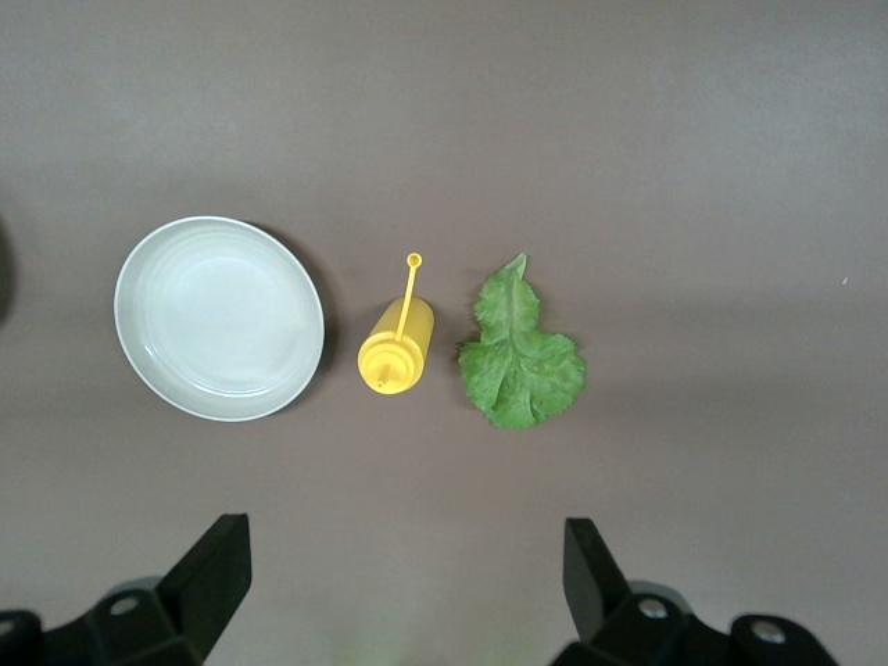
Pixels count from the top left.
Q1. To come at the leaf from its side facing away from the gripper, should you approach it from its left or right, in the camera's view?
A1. right

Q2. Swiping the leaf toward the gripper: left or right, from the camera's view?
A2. left

